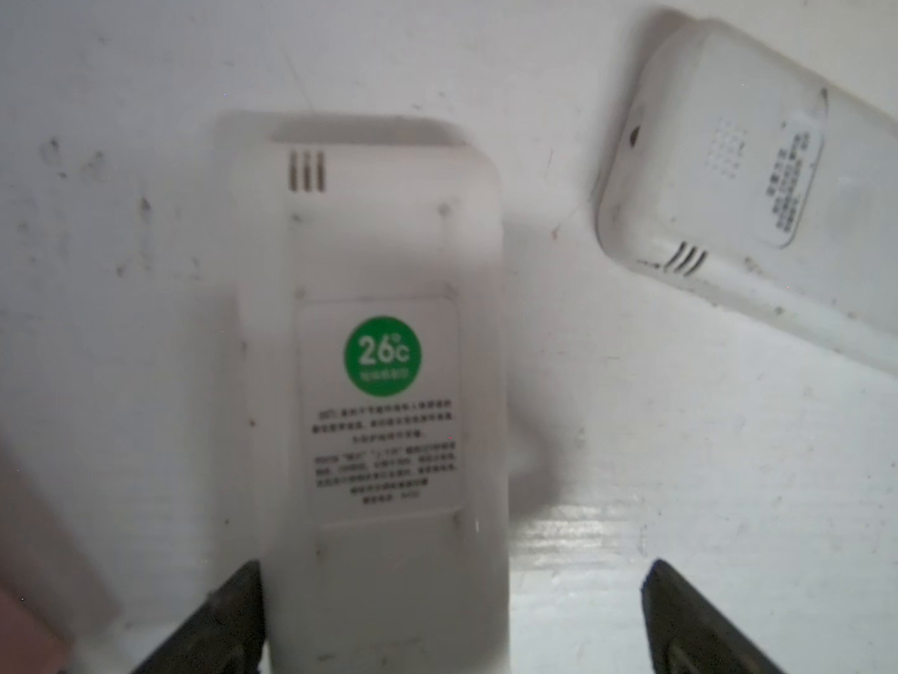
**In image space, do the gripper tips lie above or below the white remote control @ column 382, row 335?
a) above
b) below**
b)

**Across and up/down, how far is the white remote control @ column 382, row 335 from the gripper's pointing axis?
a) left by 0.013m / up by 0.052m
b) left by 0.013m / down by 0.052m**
a)

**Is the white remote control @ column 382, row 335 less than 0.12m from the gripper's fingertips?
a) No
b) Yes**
b)

